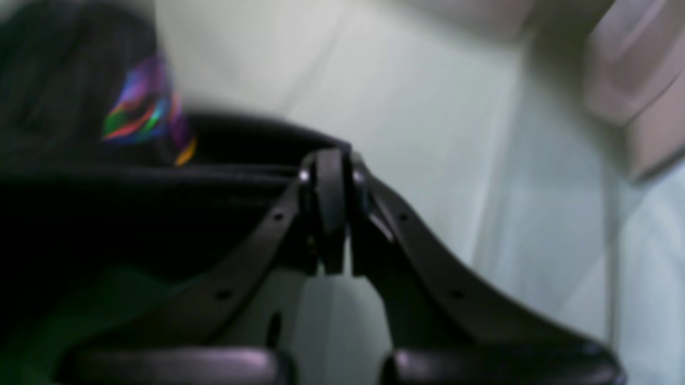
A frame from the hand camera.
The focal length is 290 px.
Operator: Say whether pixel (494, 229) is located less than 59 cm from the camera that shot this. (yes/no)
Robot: Yes
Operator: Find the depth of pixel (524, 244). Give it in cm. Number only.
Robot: 30.0
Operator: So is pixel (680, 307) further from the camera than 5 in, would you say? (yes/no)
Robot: Yes
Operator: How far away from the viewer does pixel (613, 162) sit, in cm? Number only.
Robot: 36.6
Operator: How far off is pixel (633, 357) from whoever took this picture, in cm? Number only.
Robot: 26.2
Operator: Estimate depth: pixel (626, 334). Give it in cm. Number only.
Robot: 27.1
